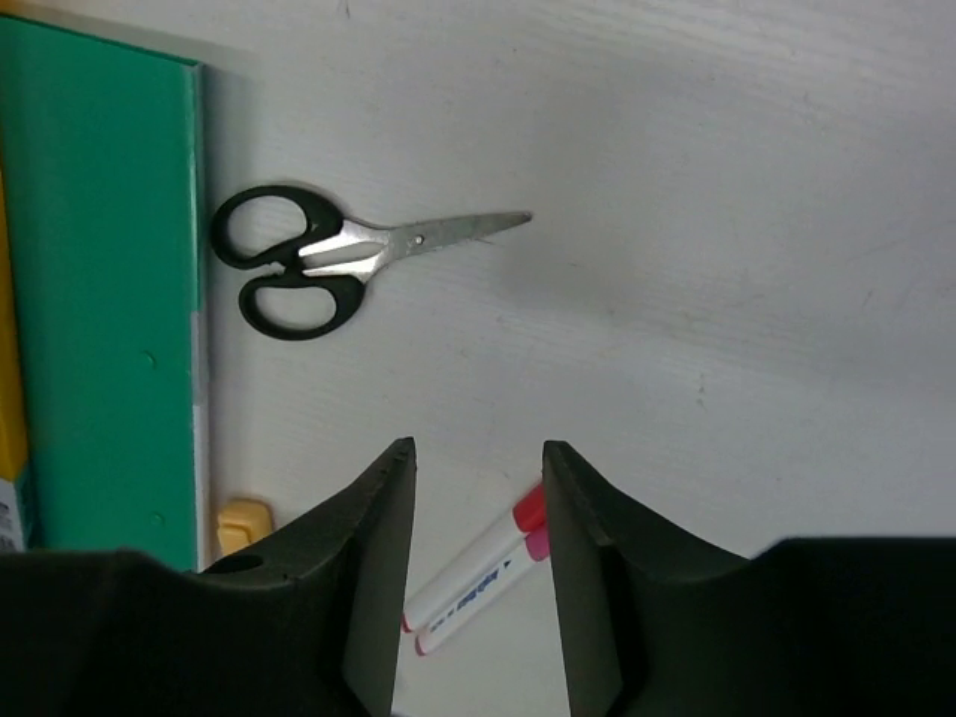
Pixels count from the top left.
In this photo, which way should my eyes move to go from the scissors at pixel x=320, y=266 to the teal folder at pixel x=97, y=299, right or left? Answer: left
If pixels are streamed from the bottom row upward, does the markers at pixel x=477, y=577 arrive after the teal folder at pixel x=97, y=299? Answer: no
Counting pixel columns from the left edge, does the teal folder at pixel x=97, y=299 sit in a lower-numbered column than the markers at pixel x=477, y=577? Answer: yes
